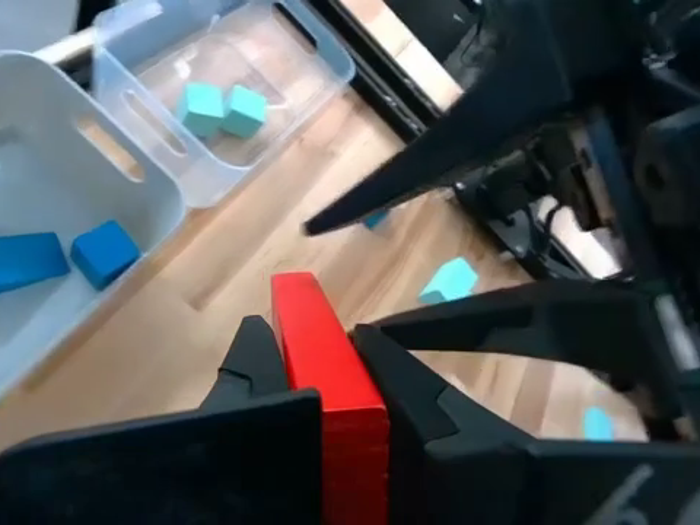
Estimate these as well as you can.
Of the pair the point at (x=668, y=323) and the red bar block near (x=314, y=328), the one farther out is the point at (x=668, y=323).
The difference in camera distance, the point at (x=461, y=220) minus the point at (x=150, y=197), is twenty-seven centimetres.
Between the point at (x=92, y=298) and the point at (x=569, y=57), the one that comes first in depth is the point at (x=569, y=57).
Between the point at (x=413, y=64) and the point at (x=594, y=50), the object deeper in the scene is the point at (x=413, y=64).
